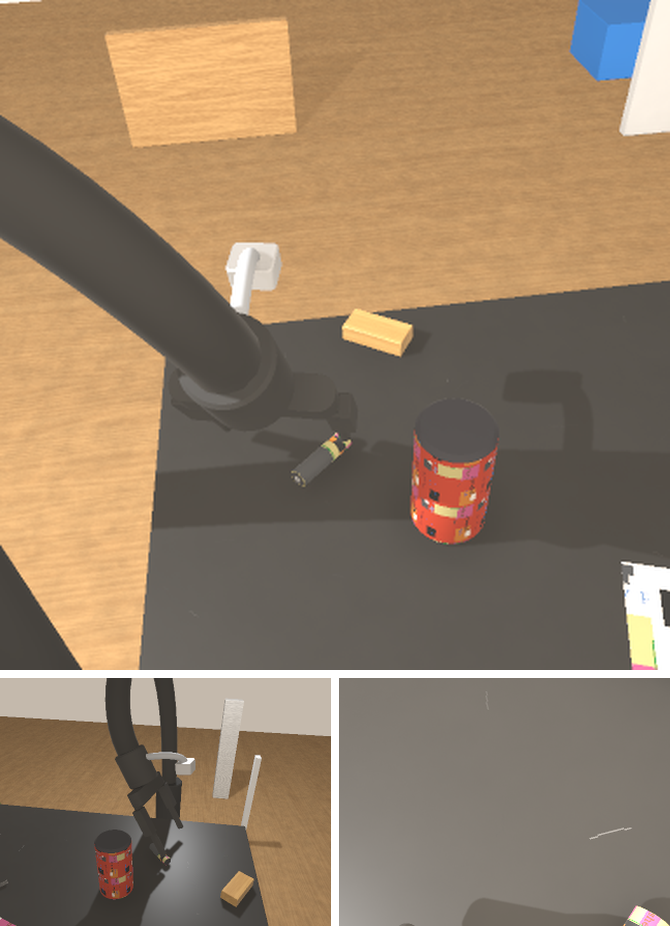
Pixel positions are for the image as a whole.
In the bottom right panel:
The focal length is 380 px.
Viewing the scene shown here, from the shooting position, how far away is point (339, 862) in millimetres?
197

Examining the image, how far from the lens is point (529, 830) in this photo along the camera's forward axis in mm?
199

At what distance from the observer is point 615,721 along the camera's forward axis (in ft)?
0.700

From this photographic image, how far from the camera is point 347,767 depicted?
0.689 feet

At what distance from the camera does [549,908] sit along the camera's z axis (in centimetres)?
18.8

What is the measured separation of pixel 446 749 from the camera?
21.1 centimetres

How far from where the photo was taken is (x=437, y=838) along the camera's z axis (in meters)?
0.199

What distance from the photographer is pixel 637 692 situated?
0.217 meters
